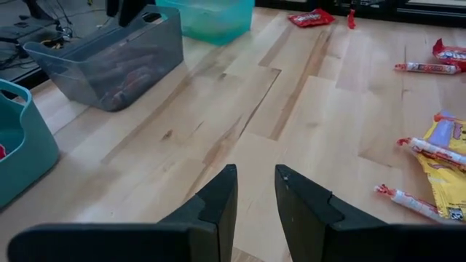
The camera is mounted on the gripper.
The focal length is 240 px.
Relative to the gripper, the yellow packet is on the right.
